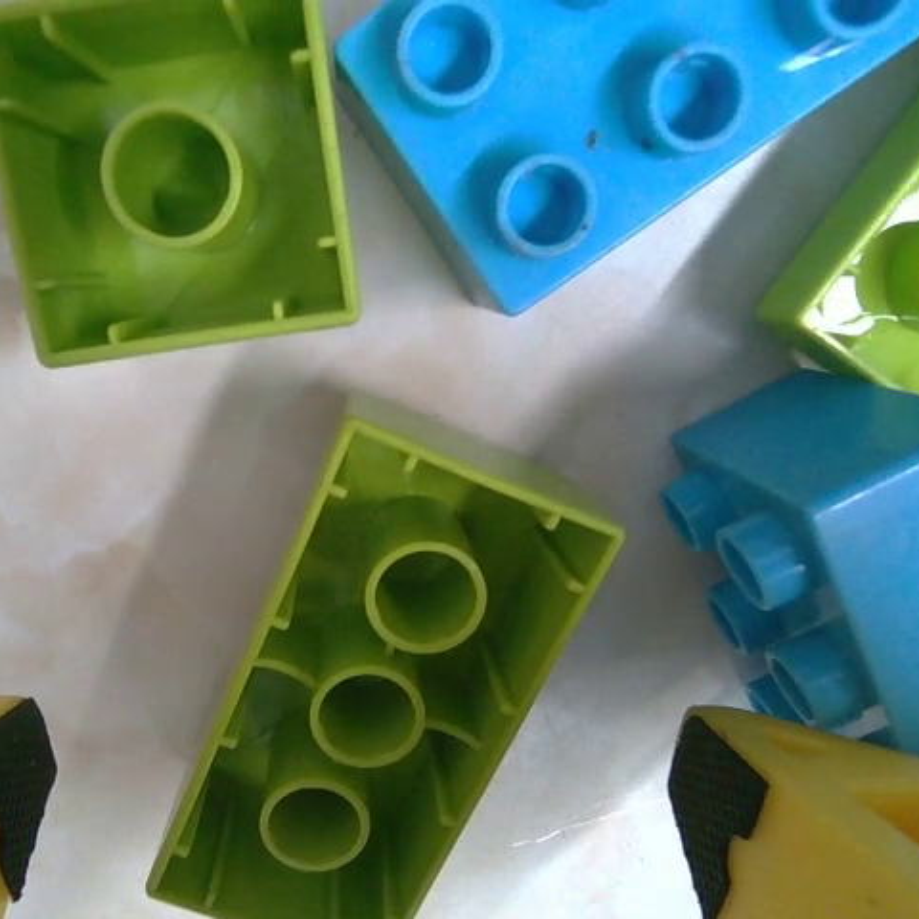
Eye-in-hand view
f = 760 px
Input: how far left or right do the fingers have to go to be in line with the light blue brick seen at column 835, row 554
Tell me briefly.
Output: Estimate: 4.5 centimetres right.
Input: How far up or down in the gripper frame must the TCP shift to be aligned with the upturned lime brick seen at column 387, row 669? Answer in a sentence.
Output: Offset is 1.5 centimetres up.
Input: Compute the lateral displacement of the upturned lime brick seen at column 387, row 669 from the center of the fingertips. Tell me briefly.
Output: 0.3 centimetres right, roughly.
